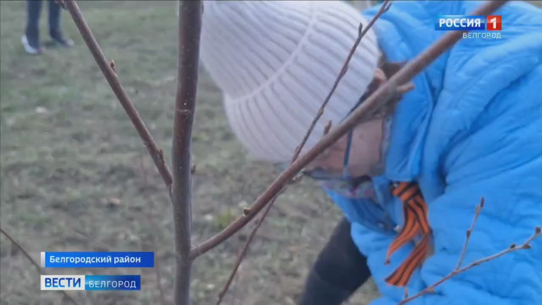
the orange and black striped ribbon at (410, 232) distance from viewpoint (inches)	48.6
